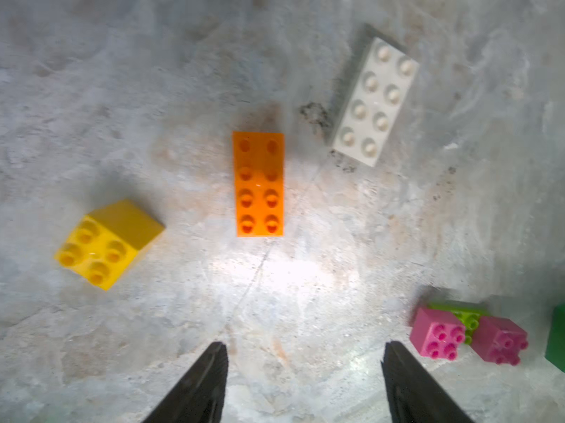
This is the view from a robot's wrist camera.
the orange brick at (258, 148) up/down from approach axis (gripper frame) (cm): up 5.7
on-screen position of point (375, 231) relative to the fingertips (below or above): above
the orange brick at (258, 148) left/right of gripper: left
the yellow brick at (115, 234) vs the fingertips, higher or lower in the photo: higher
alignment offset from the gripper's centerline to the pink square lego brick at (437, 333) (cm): right 10.8, then down 8.0
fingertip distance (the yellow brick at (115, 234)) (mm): 119
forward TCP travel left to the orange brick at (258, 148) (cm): 8.7
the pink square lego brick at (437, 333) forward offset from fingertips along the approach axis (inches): 2.8
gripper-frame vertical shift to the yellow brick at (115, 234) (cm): up 2.1
